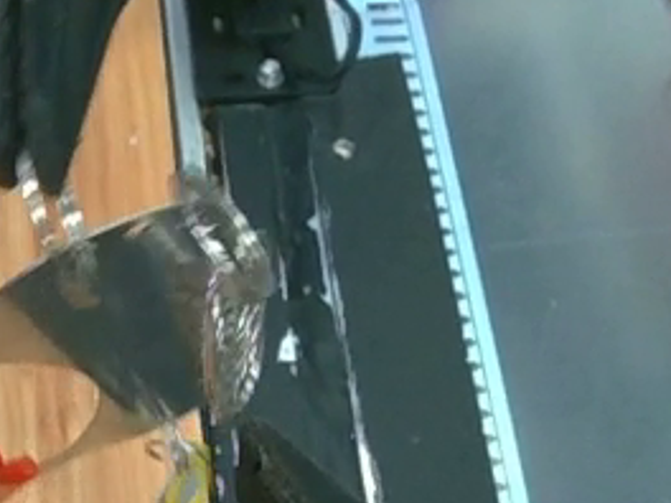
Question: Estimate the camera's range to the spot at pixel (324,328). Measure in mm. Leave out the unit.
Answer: 499

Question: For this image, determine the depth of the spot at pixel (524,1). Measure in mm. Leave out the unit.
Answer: 603

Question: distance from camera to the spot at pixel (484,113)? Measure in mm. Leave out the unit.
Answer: 568

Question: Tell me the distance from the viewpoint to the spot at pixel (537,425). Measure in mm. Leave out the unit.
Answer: 500

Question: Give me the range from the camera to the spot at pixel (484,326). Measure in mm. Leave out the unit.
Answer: 516

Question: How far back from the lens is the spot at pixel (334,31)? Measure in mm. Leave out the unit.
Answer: 569

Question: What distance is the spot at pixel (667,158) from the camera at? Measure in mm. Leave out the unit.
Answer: 576

